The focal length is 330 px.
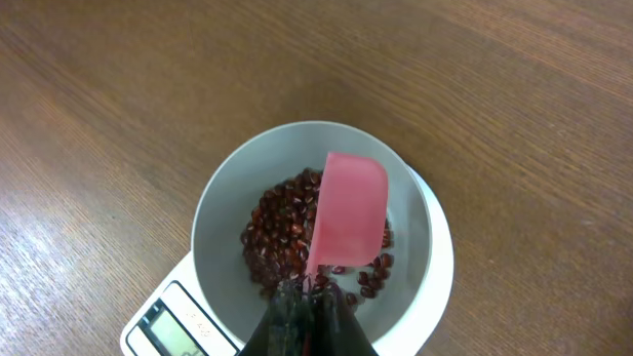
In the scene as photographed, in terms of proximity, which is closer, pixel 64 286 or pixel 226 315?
pixel 226 315

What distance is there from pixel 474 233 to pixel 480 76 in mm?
133

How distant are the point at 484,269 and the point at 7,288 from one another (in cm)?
37.0

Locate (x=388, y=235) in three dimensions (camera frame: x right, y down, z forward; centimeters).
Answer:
(4.2, 3.3, 19.4)

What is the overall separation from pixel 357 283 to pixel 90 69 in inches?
13.30

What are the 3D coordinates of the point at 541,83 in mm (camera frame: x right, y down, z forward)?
(182, -76, 268)

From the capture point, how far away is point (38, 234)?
0.28 meters

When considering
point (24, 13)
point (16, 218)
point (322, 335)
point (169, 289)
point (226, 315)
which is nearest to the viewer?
point (322, 335)

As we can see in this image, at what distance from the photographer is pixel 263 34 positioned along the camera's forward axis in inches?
12.64

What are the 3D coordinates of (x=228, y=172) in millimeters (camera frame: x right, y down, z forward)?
(-49, -3, 185)

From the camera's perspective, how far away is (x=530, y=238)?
230mm

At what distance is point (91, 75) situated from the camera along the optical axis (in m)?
0.33

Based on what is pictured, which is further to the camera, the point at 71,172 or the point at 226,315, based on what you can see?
the point at 71,172

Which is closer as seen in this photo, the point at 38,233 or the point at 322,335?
the point at 322,335

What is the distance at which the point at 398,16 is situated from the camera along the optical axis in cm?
30.7

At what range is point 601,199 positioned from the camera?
0.23m

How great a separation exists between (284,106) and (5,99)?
29.5 cm

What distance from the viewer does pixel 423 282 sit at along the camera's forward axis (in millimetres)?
151

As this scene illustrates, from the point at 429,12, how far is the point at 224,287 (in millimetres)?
290

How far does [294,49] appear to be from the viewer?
12.20 inches

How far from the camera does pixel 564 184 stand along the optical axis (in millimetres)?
240

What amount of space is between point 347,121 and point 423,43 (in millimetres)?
101

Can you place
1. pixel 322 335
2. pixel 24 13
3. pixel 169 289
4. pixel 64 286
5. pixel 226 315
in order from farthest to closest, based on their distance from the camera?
1. pixel 24 13
2. pixel 64 286
3. pixel 169 289
4. pixel 226 315
5. pixel 322 335
